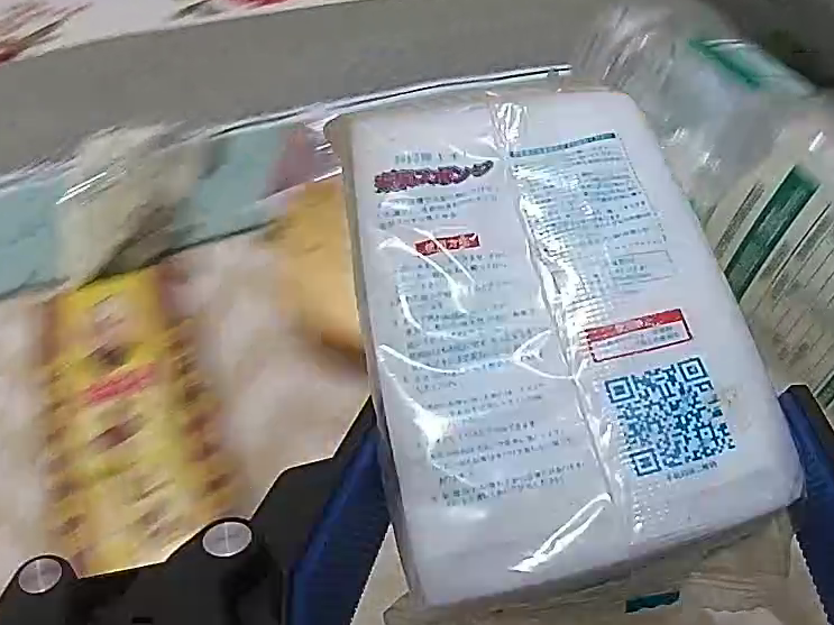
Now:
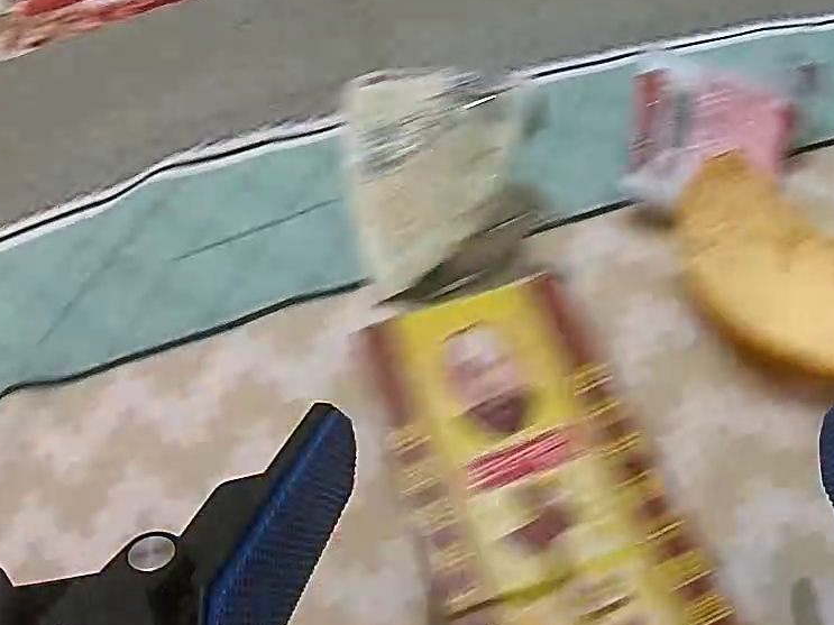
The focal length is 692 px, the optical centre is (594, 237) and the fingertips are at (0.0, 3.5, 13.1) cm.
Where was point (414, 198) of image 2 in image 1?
[104, 214]
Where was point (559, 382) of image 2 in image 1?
[152, 336]
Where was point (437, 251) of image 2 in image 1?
[107, 252]
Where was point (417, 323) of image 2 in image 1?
[77, 297]
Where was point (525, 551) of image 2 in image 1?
[102, 447]
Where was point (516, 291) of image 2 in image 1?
[144, 274]
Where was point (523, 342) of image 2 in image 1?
[137, 307]
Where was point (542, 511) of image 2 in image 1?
[120, 421]
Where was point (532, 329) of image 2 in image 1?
[145, 298]
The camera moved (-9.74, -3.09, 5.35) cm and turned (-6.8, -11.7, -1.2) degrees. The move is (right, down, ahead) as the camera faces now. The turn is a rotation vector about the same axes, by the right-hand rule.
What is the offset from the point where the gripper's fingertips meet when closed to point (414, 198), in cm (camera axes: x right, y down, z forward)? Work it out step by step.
In image 1: (104, 214)
Lens distortion: too large to triangulate
Depth ≈ 22.3 cm
Right of the camera ≈ -6.0 cm
Down from the camera ≈ -1.3 cm
Offset = (right, down, depth) − fingertips = (-6.0, -1.3, 22.3) − (0.0, 3.5, 13.1) = (-6.0, -4.8, 9.2) cm
Between the fingers? no
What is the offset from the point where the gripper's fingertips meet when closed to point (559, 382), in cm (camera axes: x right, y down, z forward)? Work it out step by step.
In image 1: (152, 336)
Lens distortion: too large to triangulate
Depth ≈ 17.2 cm
Right of the camera = (x − centre x) × depth / focal length = (559 − 594) × 17.2 / 692 = -0.9 cm
Down from the camera = (y − centre y) × depth / focal length = (382 − 237) × 17.2 / 692 = 3.6 cm
Offset = (right, down, depth) − fingertips = (-0.9, 3.6, 17.2) − (0.0, 3.5, 13.1) = (-0.9, 0.1, 4.1) cm
Between the fingers? no
